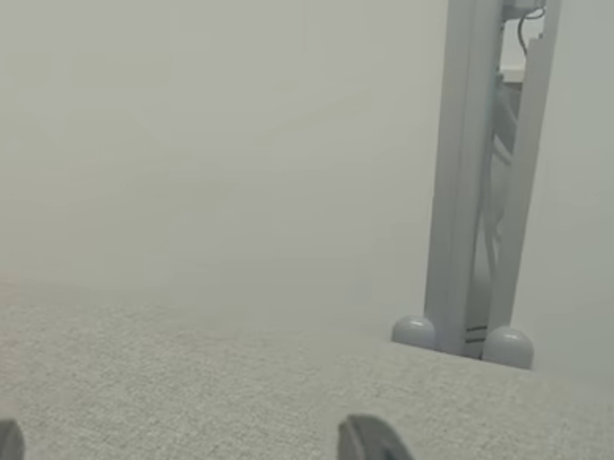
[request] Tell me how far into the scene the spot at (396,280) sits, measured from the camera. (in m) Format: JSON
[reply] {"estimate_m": 0.683}
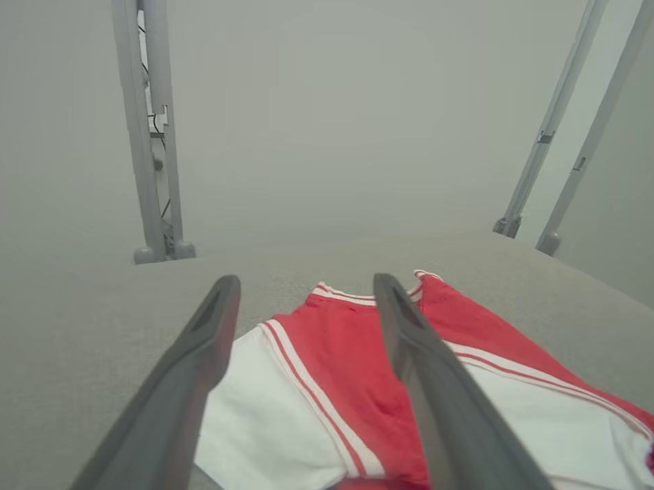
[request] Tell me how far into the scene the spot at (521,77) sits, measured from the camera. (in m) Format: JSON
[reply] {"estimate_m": 0.835}
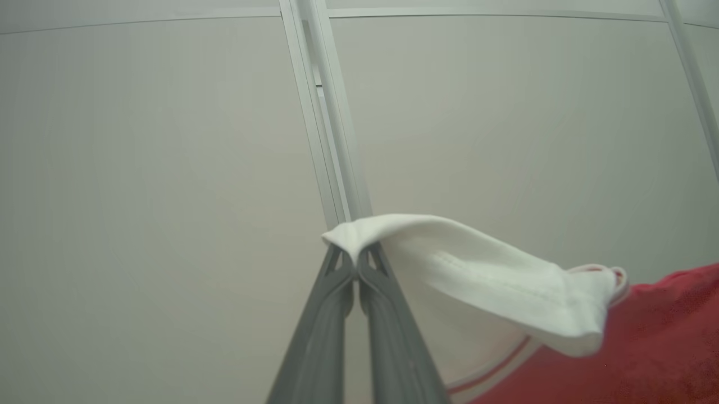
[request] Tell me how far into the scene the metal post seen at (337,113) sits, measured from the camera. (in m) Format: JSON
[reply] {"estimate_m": 0.424}
